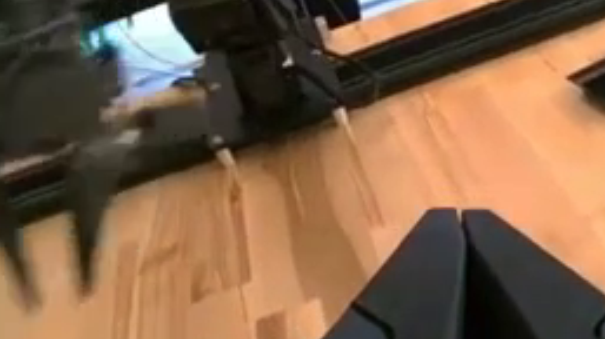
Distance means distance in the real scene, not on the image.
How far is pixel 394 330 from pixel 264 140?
62.0cm

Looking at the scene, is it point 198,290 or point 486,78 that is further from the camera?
point 486,78

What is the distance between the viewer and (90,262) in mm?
440

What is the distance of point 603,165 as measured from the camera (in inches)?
20.12

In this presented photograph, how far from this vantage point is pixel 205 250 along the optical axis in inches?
23.18

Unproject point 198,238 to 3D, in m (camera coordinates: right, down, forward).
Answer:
(-0.077, 0.052, 0.603)

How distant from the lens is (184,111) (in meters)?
0.73

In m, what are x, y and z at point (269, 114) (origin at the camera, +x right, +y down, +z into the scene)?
(-0.028, -0.050, 0.691)

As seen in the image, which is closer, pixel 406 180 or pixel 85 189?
pixel 85 189

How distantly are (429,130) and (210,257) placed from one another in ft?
0.65

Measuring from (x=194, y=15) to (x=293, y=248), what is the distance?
208 millimetres

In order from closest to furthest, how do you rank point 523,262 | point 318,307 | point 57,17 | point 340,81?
point 523,262 → point 57,17 → point 318,307 → point 340,81

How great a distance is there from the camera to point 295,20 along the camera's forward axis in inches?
27.38

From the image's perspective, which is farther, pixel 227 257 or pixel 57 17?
pixel 227 257

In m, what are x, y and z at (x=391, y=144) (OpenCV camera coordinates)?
(0.074, -0.021, 0.621)

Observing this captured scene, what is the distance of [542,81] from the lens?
622 mm

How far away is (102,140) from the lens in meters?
0.42

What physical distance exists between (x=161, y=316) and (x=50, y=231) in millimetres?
188

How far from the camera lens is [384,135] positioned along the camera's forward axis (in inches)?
24.95

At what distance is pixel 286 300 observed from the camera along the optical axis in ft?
1.69

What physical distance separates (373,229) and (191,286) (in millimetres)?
134

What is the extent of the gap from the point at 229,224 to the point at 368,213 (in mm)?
115

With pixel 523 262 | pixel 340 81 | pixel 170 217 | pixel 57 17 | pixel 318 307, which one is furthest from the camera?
pixel 340 81
